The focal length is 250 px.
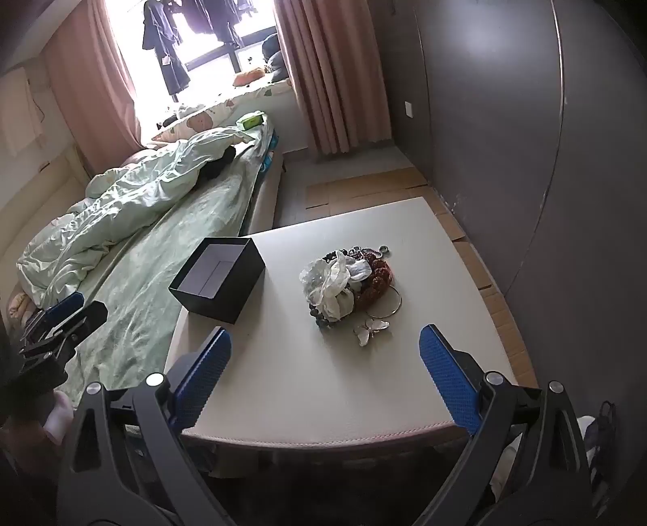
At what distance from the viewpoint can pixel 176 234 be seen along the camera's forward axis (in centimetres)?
57.7

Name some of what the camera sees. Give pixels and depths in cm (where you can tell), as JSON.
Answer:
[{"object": "metal bangle", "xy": [388, 309]}, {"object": "butterfly clip", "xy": [371, 330], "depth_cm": 27.5}]

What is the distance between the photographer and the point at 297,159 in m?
1.812

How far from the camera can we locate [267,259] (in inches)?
16.38

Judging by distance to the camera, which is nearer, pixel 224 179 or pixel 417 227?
pixel 417 227

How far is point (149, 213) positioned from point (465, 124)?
1.139m

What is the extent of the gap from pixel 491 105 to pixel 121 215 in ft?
4.085

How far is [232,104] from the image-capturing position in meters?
1.466

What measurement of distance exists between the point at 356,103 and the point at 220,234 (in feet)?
4.560

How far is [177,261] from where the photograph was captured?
48.3 cm

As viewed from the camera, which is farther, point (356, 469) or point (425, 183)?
point (425, 183)

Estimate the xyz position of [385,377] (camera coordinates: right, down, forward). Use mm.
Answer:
(65, 124, 237)

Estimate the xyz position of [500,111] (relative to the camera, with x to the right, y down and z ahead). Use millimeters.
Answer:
(496, -421, 475)

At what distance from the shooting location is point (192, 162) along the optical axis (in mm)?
767

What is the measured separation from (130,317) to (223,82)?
266.4cm

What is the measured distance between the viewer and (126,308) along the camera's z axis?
16.15 inches

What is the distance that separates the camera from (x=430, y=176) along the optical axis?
120.7 centimetres
